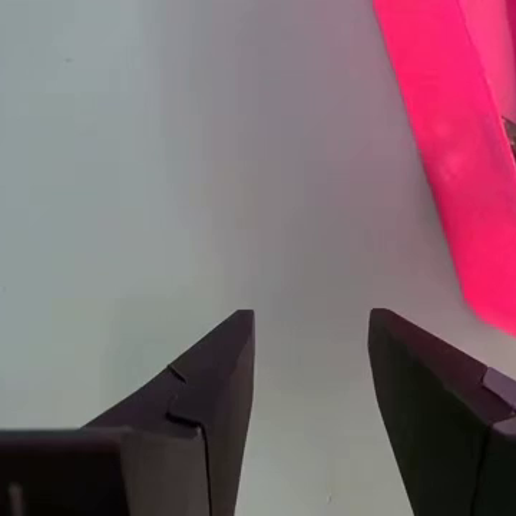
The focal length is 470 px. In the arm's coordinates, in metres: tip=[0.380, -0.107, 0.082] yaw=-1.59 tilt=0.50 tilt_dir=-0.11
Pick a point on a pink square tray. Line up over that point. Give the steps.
Pink square tray: pixel (467, 187)
Where the gripper would land: (296, 332)
Error right in the image ≈ 0.059 m
Error up in the image ≈ 0.052 m
Image right, in the arm's axes = (cos(yaw), sin(yaw)) = (cos(-1.59), sin(-1.59)) = (-0.019, -1.000)
Image up, in the arm's axes = (-sin(yaw), cos(yaw)) = (1.000, -0.019)
Move = error right × image right + error up × image up = 0.059 × (-0.019, -1.000) + 0.052 × (1.000, -0.019) = (0.051, -0.060) m
Goal = tip + move = (0.380, -0.107) + (0.051, -0.060) = (0.431, -0.167) m
Distance to move = √(0.051² + (-0.060)²) = 0.079 m
Already lined up (within 0.02 m)? 0.079 ≥ 0.02, so no
